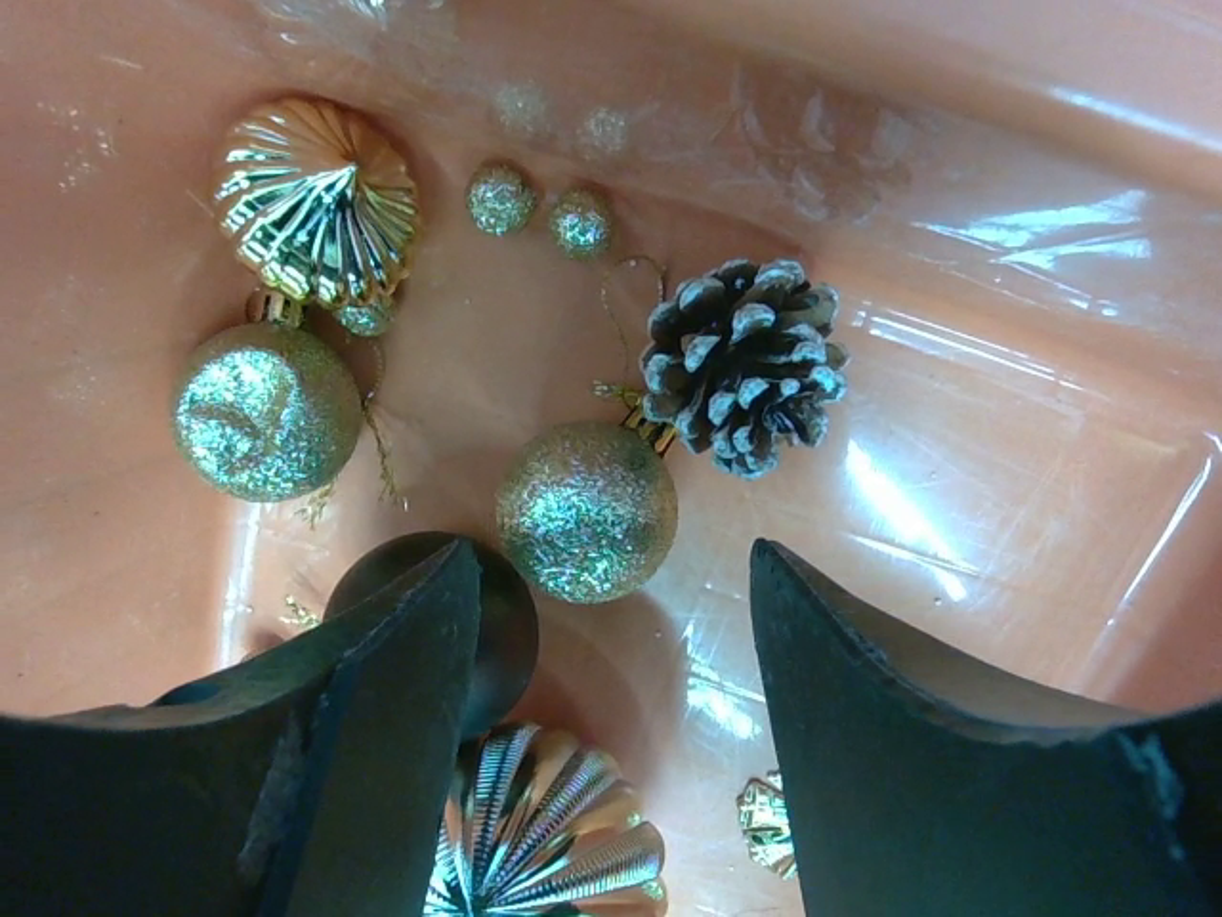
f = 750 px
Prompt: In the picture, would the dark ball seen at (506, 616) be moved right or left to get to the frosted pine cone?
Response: right

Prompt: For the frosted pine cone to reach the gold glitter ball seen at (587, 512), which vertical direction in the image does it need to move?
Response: down

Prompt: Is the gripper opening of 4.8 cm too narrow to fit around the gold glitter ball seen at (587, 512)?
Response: No.

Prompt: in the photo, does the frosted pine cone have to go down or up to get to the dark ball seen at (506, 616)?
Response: down

